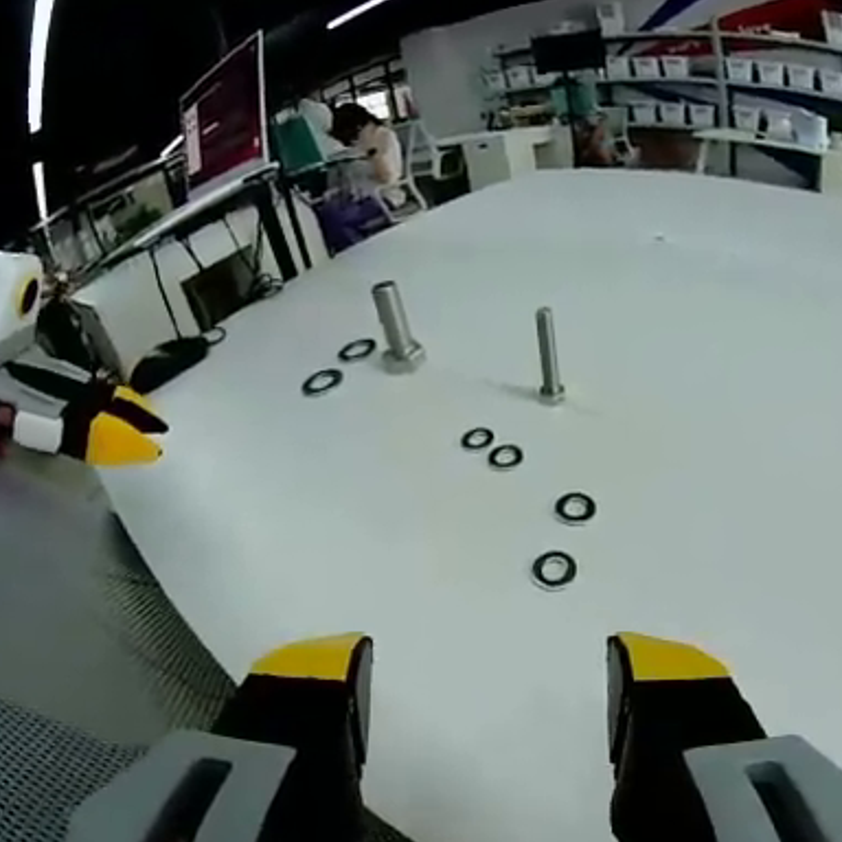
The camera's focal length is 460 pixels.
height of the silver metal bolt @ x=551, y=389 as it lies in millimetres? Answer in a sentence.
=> It stands 53 millimeters high.
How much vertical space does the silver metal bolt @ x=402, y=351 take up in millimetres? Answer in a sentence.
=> It's 63 millimeters tall.
